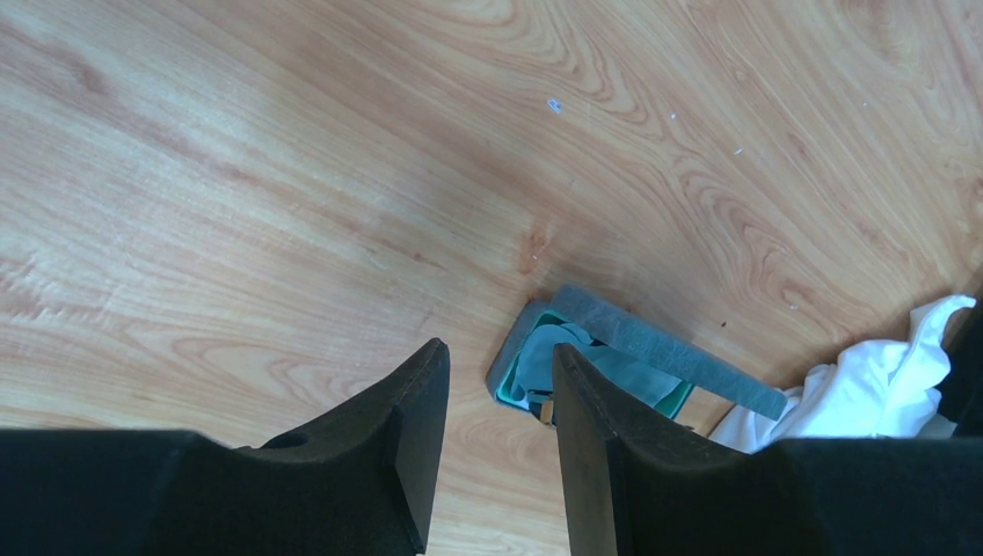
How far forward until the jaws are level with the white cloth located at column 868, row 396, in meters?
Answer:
About 0.130m, forward only.
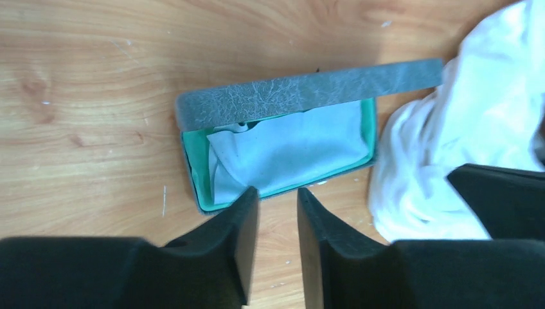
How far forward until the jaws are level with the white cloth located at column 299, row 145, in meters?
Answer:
About 0.066m, forward only.
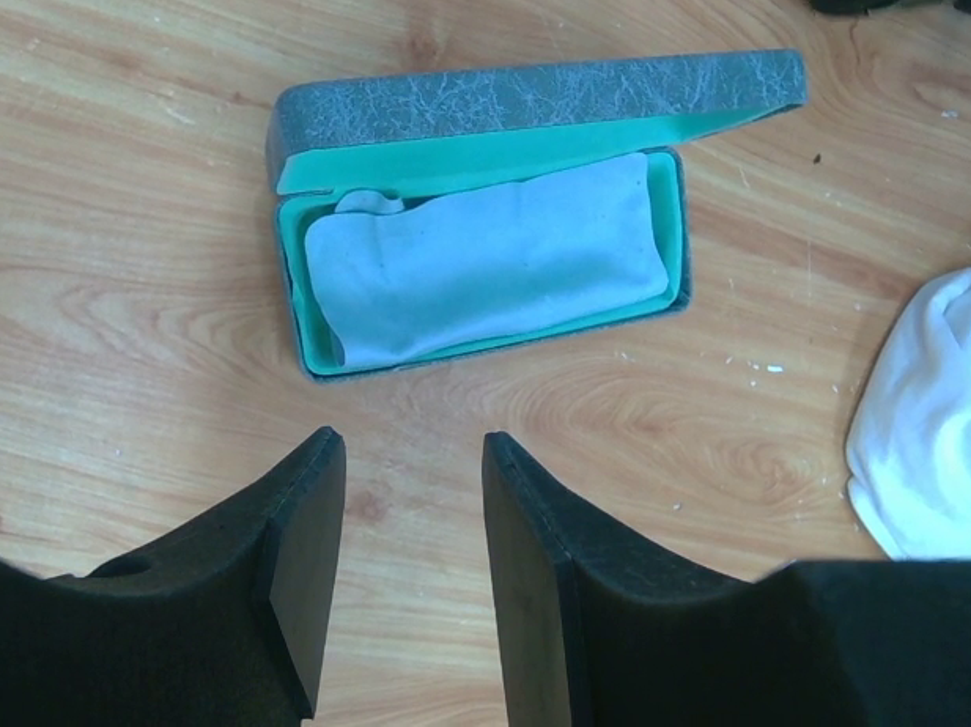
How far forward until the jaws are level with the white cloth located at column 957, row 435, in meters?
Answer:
About 0.081m, forward only.
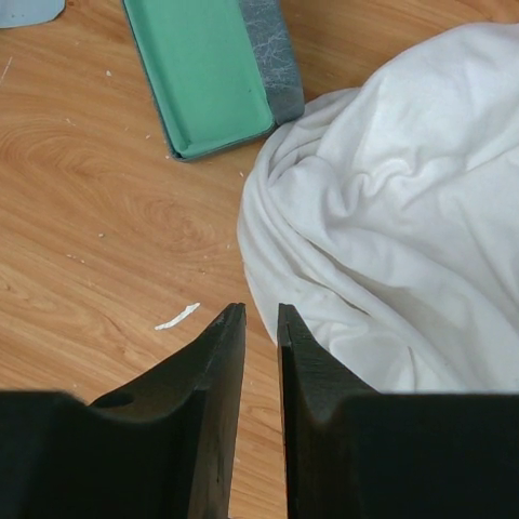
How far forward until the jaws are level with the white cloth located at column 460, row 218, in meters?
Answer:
About 0.108m, forward only.
